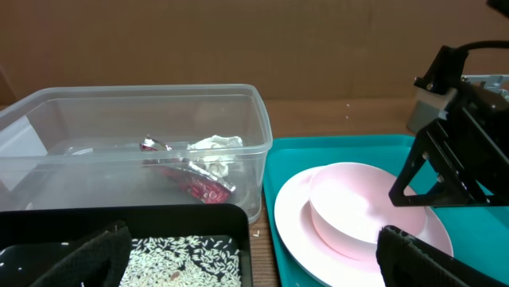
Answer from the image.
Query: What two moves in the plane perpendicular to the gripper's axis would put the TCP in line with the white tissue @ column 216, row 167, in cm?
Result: 3.7 centimetres left, 6.0 centimetres down
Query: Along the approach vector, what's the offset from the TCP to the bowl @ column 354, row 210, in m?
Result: 0.177 metres
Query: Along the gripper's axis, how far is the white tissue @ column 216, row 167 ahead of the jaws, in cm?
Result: 14.7 centimetres
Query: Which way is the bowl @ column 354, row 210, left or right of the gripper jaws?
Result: right
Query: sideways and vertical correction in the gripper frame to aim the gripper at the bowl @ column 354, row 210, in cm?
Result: 12.1 centimetres right, 13.8 centimetres down
